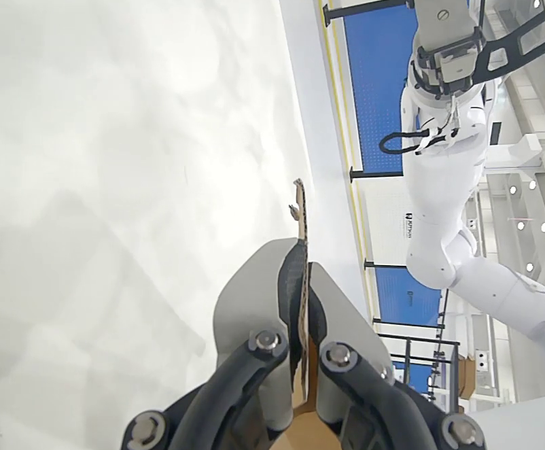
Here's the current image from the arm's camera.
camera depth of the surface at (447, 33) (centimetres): 25.8
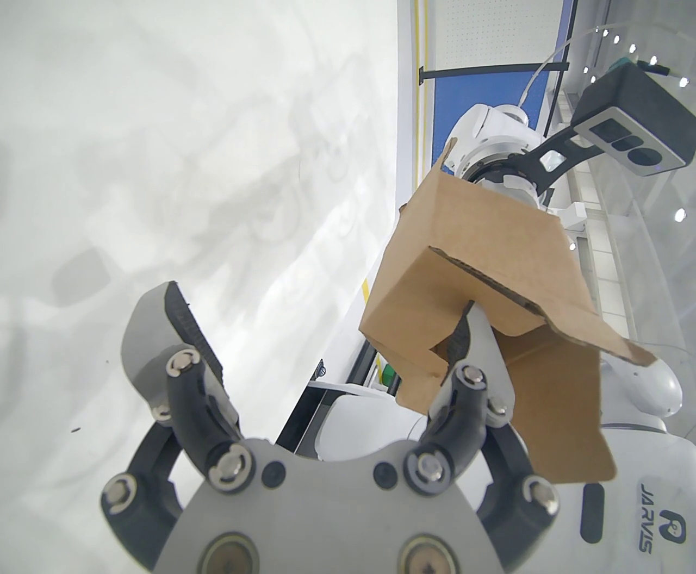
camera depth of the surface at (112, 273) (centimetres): 14.6
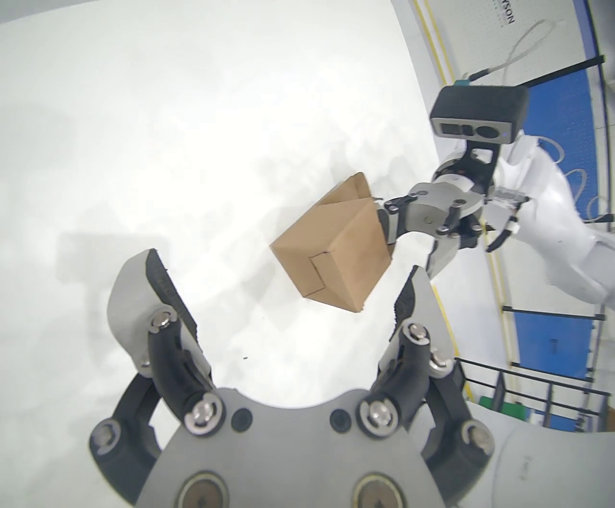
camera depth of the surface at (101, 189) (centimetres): 15.7
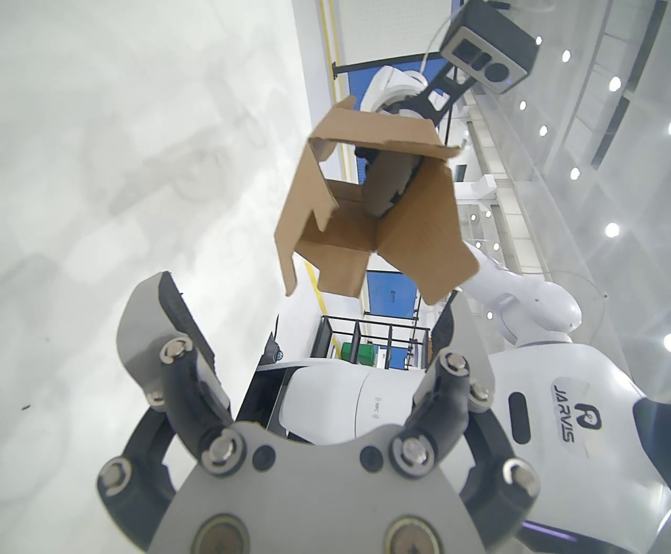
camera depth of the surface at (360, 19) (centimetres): 217.2
